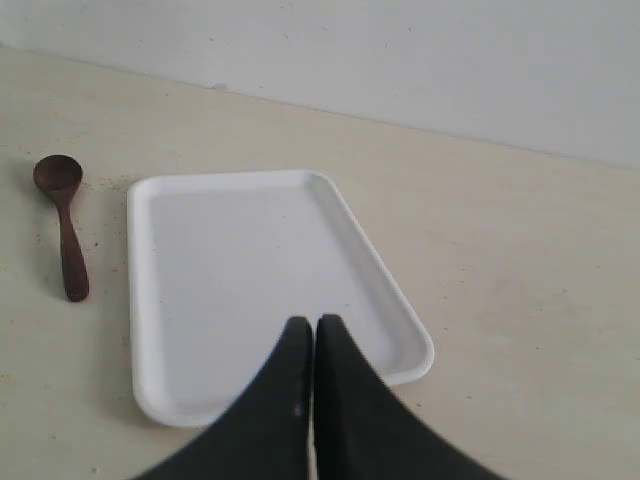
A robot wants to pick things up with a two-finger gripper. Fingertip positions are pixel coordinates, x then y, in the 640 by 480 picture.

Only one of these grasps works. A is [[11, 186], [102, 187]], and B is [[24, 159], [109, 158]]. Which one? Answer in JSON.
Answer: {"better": "A", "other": "misses"}

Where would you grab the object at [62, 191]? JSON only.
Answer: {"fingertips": [[20, 182], [93, 187]]}

